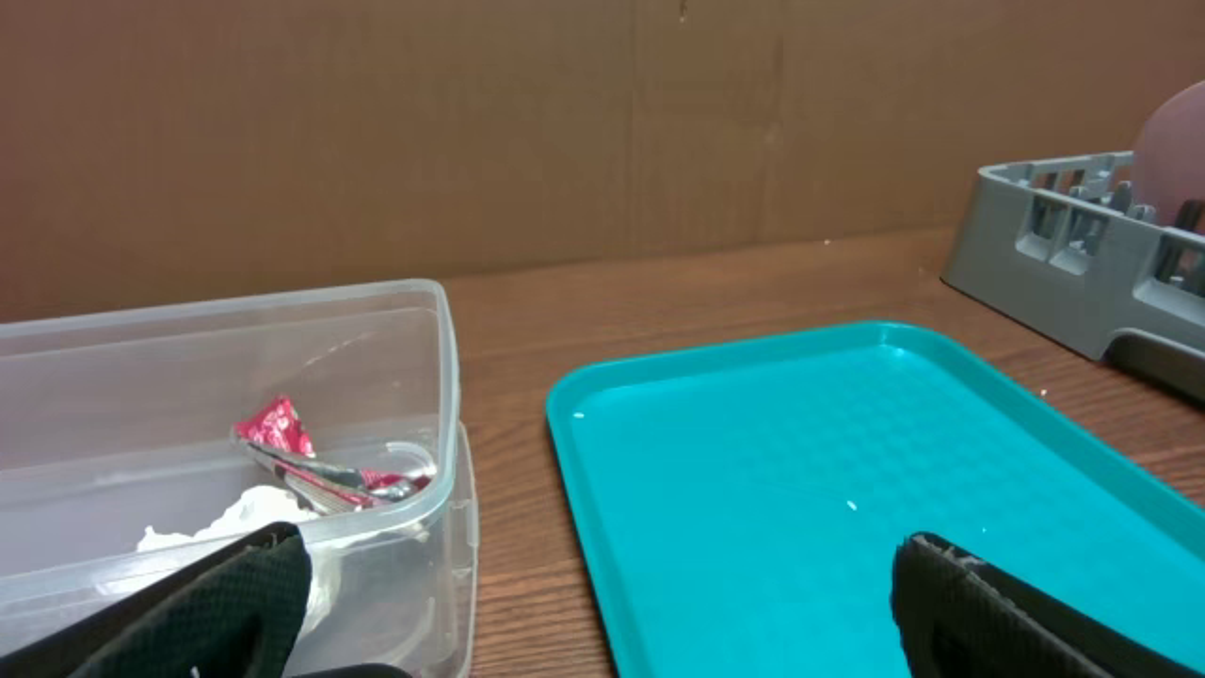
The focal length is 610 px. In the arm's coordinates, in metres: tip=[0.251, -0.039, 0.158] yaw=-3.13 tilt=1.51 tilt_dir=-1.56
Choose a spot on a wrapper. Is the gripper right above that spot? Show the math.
Wrapper: at (283, 434)
Where the gripper would land: below the image
Gap right in the image ≈ -0.173 m
Gap up in the image ≈ 0.195 m
Image right, in the arm's axes = (cos(yaw), sin(yaw)) = (cos(-3.13), sin(-3.13)) = (-1.000, -0.012)
Image up, in the arm's axes = (-sin(yaw), cos(yaw)) = (0.012, -1.000)
Move = gap right · image right + gap up · image up = -0.173 · (-1.000, -0.012) + 0.195 · (0.012, -1.000) = (0.175, -0.193) m
Target = tip + move = (0.251, -0.039) + (0.175, -0.193) = (0.426, -0.232) m
Length of the move = √(0.175² + (-0.193)²) = 0.261 m
Lined up (within 0.02 m)? 0.261 ≥ 0.02, so no
